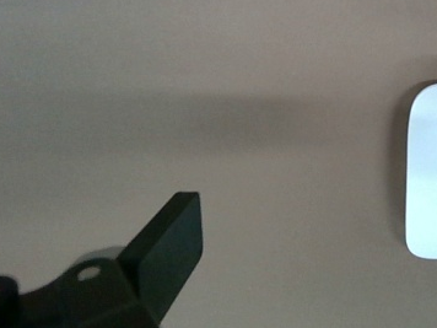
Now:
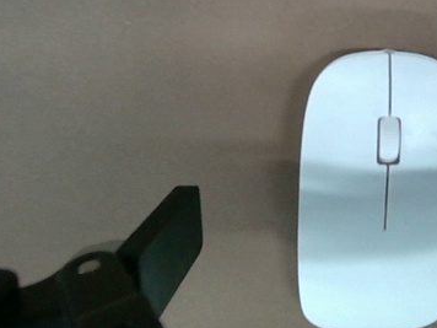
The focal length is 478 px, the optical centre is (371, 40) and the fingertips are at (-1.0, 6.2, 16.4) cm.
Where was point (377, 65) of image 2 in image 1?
out of view
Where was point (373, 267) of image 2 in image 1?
out of view
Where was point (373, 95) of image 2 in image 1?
out of view
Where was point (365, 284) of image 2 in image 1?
out of view
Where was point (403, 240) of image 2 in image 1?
out of view
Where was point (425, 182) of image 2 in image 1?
out of view
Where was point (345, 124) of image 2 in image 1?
[434, 128]
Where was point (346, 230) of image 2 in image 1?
out of view
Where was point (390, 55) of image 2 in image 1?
out of view
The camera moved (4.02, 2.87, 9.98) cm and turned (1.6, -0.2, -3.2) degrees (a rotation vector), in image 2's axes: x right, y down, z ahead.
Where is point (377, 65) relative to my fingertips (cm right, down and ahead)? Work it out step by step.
In image 1: out of view, so can't triangulate
Depth ≈ 15.7 cm
Right of the camera = (x - centre x) × depth / focal length = (377 - 371) × 15.7 / 478 = 0.2 cm
Down from the camera = (y - centre y) × depth / focal length = (65 - 40) × 15.7 / 478 = 0.8 cm
From the fingertips = (right, down, depth) - fingertips = (0.2, 0.8, 15.7) - (-1.0, 6.2, 16.4) = (1.2, -5.4, -0.7) cm
Between the fingers? no
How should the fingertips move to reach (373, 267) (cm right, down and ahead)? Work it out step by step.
In image 1: out of view, so can't triangulate
Depth ≈ 16.4 cm
Right of the camera = (x - centre x) × depth / focal length = (373 - 371) × 16.4 / 478 = 0.1 cm
Down from the camera = (y - centre y) × depth / focal length = (267 - 40) × 16.4 / 478 = 7.8 cm
From the fingertips = (right, down, depth) - fingertips = (0.1, 7.8, 16.4) - (-1.0, 6.2, 16.4) = (1.1, 1.6, 0.0) cm
Between the fingers? maybe
